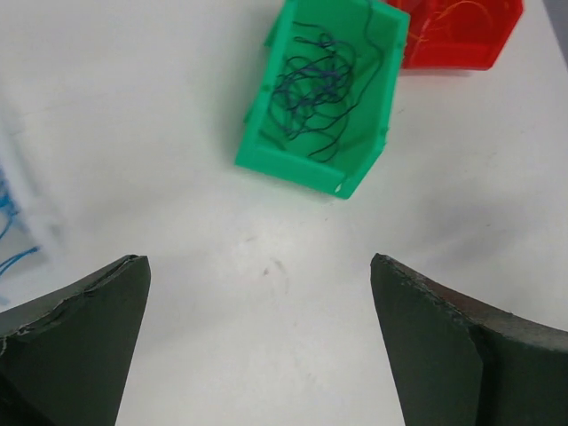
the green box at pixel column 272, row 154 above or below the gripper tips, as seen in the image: Above
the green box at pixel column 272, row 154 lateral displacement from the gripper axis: Right 9 millimetres
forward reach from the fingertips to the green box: 182 millimetres
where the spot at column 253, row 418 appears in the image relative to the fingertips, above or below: Below
